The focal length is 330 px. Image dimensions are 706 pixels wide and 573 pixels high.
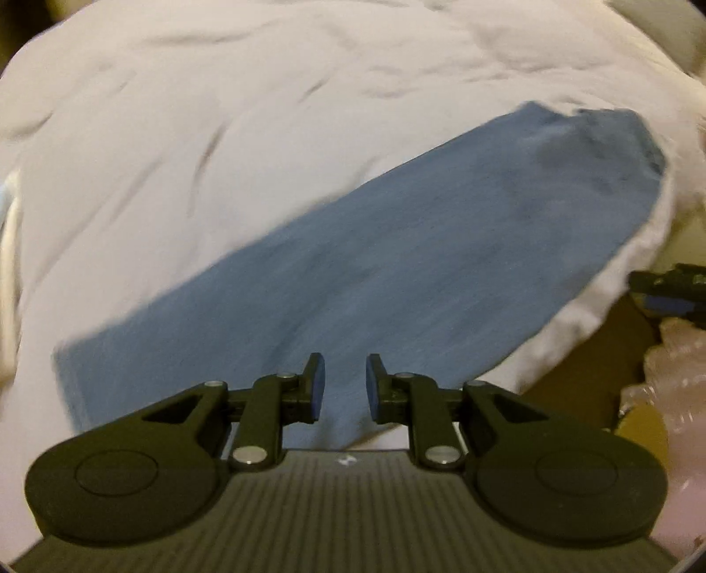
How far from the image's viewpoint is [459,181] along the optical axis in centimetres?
31.3

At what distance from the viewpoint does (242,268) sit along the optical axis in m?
0.26

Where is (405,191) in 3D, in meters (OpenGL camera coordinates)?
(0.052, 0.091, -0.299)

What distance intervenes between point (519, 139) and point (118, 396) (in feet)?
1.70

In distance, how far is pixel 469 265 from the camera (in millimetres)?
287

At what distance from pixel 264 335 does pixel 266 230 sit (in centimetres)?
9.8

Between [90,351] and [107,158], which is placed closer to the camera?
[90,351]

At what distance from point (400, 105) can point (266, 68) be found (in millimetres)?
203

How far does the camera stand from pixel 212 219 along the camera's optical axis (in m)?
0.29

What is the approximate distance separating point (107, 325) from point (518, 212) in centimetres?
42.7

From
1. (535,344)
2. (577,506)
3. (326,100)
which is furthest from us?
(326,100)

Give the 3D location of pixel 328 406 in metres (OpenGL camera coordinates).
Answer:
(-0.016, -0.088, -0.236)

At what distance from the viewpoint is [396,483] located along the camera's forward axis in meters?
0.05

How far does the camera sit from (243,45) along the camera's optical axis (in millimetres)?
406

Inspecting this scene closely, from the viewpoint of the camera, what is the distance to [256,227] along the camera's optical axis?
290mm

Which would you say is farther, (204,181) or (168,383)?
(204,181)

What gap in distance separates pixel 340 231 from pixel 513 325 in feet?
0.58

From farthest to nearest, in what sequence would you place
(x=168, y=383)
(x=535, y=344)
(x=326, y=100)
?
(x=326, y=100) → (x=535, y=344) → (x=168, y=383)

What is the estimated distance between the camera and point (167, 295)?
25.4 cm

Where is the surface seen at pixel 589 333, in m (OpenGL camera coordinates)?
(0.282, -0.053, -0.310)

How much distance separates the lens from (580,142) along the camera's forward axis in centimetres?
36.8

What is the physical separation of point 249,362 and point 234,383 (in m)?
0.02

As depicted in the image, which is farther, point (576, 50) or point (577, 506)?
point (576, 50)
